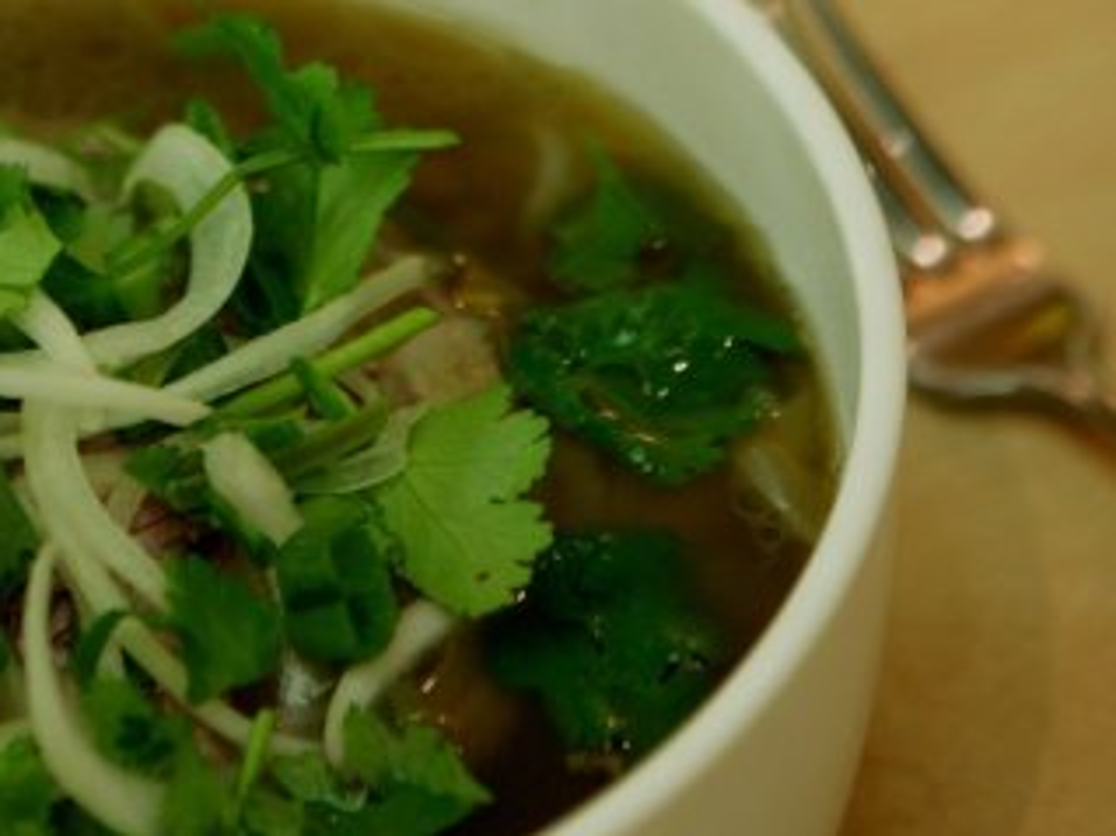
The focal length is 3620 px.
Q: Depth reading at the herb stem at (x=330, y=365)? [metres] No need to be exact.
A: 0.40
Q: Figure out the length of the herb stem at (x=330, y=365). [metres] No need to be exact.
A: 0.03
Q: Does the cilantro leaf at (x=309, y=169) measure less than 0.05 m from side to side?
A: Yes
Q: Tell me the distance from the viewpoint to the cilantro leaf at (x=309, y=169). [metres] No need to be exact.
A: 0.42
